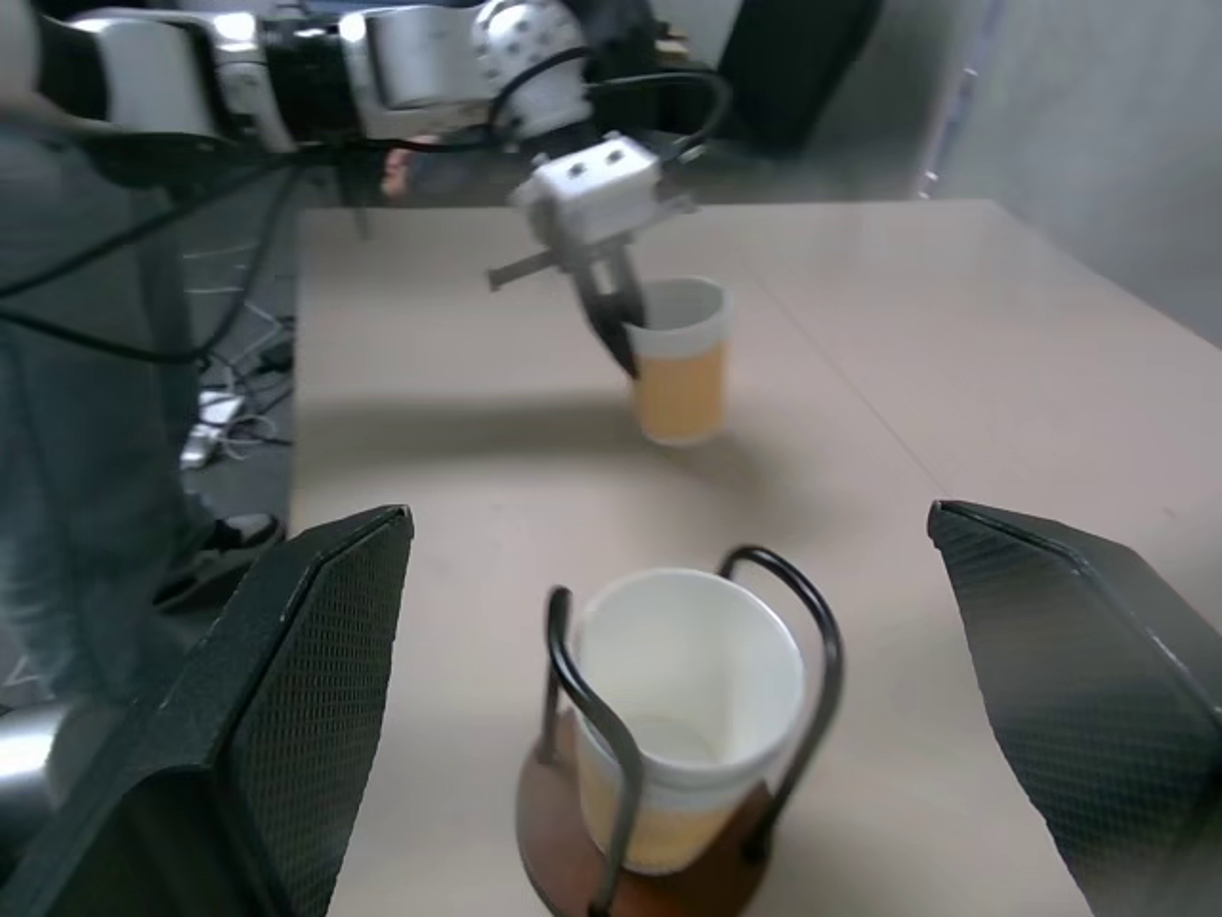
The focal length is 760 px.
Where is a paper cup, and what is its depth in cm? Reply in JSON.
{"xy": [684, 654], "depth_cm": 27.2}
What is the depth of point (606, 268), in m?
0.41
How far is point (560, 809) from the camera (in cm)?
29.1
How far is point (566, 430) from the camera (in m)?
0.47
